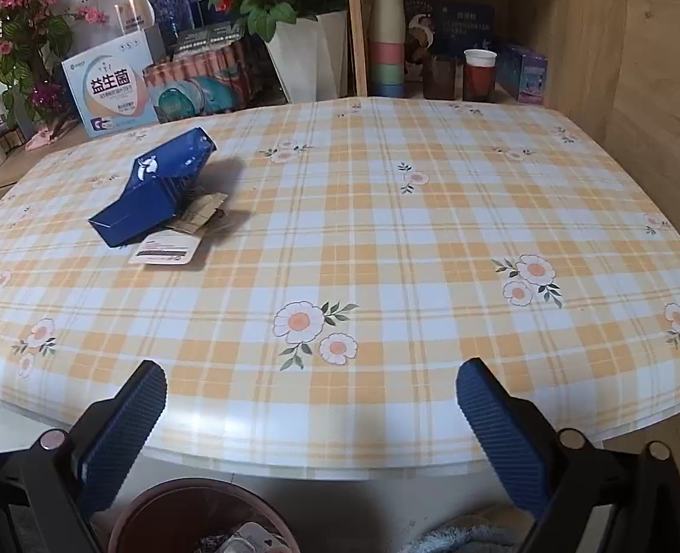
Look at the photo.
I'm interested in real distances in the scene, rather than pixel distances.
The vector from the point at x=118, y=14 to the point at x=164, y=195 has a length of 28.9 inches.
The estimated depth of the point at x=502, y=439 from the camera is 3.1 inches.
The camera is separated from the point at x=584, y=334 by 9.6 inches.
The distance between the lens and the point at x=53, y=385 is 9.2 inches.
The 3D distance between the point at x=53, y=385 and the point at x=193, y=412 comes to 5.8 inches.
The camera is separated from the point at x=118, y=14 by 23.4 inches.
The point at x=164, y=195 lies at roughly 12.5 inches from the camera.
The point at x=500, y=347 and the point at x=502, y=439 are 7.2 inches apart.
